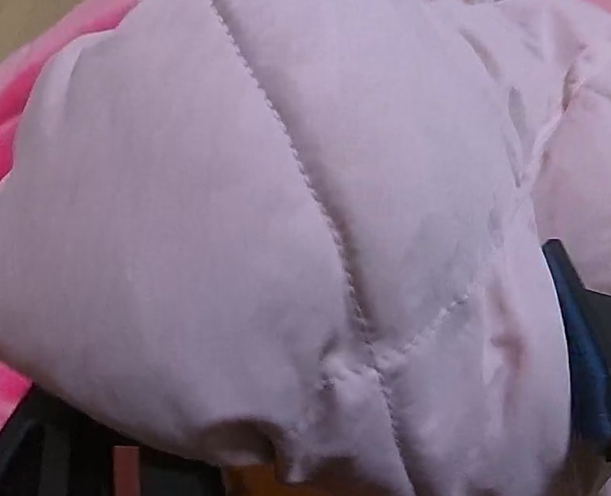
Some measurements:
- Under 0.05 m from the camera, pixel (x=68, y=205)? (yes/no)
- no
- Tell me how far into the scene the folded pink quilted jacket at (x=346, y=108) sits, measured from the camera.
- 0.074 m
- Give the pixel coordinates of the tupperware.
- no tupperware in this image
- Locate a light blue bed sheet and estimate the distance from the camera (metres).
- no light blue bed sheet in this image
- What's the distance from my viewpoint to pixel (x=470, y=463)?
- 0.077 m
